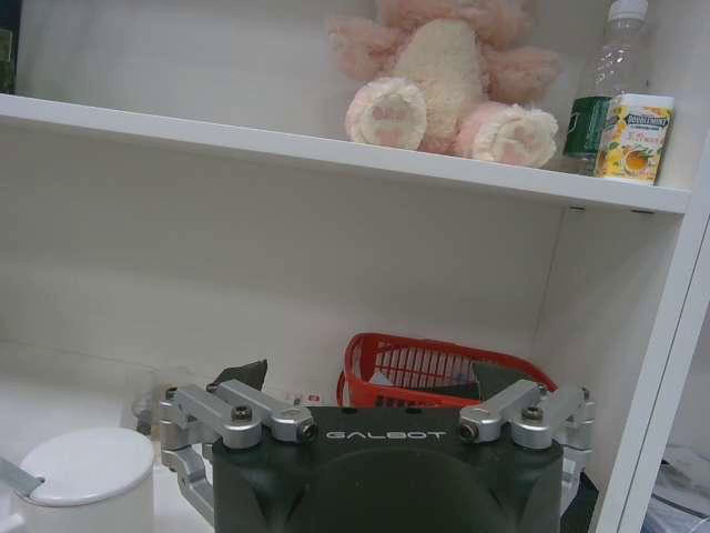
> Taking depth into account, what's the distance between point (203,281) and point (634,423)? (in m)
0.54
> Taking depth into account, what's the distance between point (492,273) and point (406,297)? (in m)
0.12
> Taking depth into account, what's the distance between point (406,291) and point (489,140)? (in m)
0.27
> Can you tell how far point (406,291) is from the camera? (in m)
0.61
